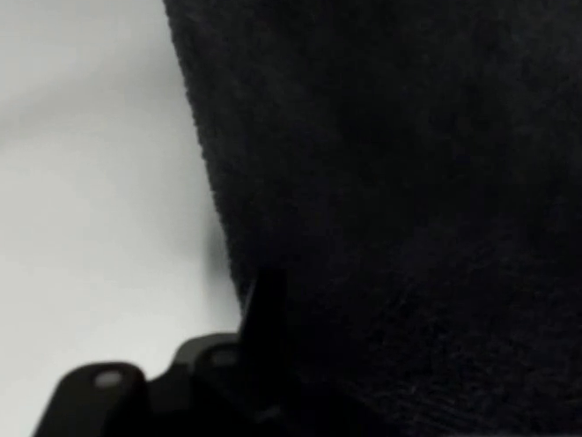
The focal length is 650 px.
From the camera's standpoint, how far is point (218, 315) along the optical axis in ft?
0.596

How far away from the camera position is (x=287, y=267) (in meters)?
0.162

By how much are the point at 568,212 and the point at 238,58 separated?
0.302ft

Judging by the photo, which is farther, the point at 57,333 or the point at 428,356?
the point at 57,333

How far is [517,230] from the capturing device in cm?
16.2

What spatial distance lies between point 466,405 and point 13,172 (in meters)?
0.128

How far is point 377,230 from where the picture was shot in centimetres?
16.3

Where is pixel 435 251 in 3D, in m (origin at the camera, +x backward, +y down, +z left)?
(-0.162, 0.008, -0.037)

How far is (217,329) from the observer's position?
0.599ft

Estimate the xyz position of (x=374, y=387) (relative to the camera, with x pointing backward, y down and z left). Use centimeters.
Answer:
(-15.1, 4.0, -2.0)

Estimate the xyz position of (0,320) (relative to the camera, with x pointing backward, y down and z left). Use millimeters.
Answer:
(-179, 27, 78)

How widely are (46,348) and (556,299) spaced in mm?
136

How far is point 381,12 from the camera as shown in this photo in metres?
0.159

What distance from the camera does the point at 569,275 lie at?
159mm

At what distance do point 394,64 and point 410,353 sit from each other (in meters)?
0.072

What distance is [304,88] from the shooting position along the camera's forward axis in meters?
0.160

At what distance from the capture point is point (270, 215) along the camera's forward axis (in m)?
0.164

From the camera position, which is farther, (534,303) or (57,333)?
(57,333)

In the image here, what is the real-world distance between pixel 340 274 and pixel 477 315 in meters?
0.035

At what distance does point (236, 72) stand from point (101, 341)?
3.25 inches
